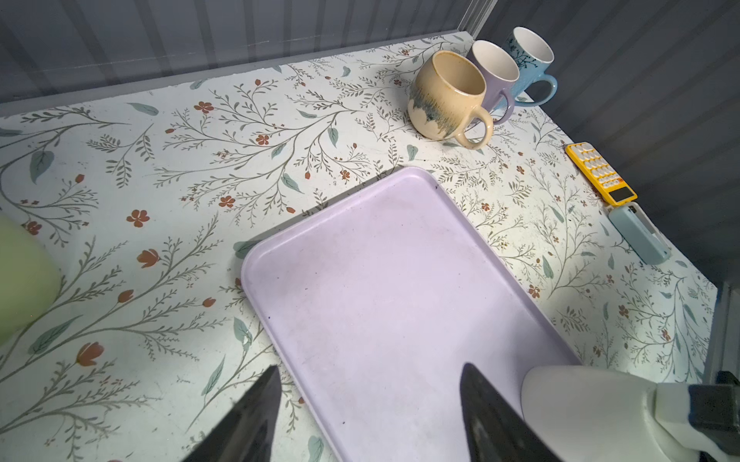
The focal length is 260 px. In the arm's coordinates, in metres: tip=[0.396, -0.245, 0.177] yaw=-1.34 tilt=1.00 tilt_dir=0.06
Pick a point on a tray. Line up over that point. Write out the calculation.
Tray: pixel (384, 295)
Spot straight below the gripper: (320, 385)
Error right in the picture ≈ 0.061 m
Error up in the picture ≈ 0.079 m
Picture right, in the arm's axes = (cos(yaw), sin(yaw)) = (cos(-1.34), sin(-1.34)) = (0.229, -0.973)
Picture up, in the arm's axes = (-sin(yaw), cos(yaw)) = (0.973, 0.229)
Move = error right × picture right + error up × picture up = 0.061 × (0.229, -0.973) + 0.079 × (0.973, 0.229) = (0.091, -0.041) m
Goal = tip + move = (0.396, -0.245) + (0.091, -0.041) = (0.487, -0.286) m
Distance to move = √(0.091² + (-0.041)²) = 0.100 m
Lined up before moving (within 0.02 m)? 0.100 ≥ 0.02, so no
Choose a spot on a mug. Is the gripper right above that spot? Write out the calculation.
Mug: pixel (448, 87)
Spot straight below the gripper: (320, 385)
Error right in the picture ≈ 0.124 m
Error up in the picture ≈ 0.308 m
Picture right, in the arm's axes = (cos(yaw), sin(yaw)) = (cos(-1.34), sin(-1.34)) = (0.229, -0.973)
Picture up, in the arm's axes = (-sin(yaw), cos(yaw)) = (0.973, 0.229)
Move = error right × picture right + error up × picture up = 0.124 × (0.229, -0.973) + 0.308 × (0.973, 0.229) = (0.328, -0.050) m
Goal = tip + move = (0.396, -0.245) + (0.328, -0.050) = (0.724, -0.295) m
Distance to move = √(0.328² + (-0.050)²) = 0.332 m
Lined up (within 0.02 m)? 0.332 ≥ 0.02, so no
